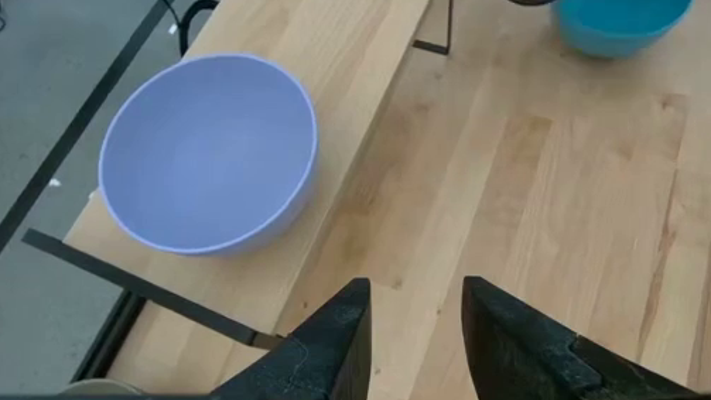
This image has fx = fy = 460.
[request] Looking at this photo, what's the depth of the spot at <79, 93>? Reply in plain English.
[reply] The depth is 176.8 centimetres.
[request] Distance between the spot at <303, 45> and the spot at <335, 283> please
Reply in plain English.
[reply] About 24.0 centimetres apart.
[request] How far off is the spot at <656, 102> from the spot at <542, 64>? Reply in plain English.
[reply] About 13.9 centimetres apart.
[request] The spot at <212, 34> and the spot at <542, 64>: which of them is farther from the lens? Reply in plain English.
[reply] Probably the spot at <542, 64>.
[request] How far is the spot at <212, 34> to the spot at <649, 269>? Reply in plain English.
[reply] I get 49.1 centimetres.
[request] Quick one: depth of the spot at <656, 102>? Reply in plain English.
[reply] It's roughly 51.6 centimetres from the lens.
